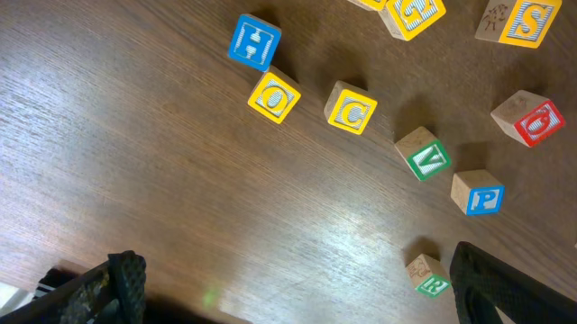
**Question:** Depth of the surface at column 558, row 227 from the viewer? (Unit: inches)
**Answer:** About 12.5 inches

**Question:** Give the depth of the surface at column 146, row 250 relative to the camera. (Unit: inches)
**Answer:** About 13.2 inches

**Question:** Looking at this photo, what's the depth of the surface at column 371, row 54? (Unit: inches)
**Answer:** About 9.2 inches

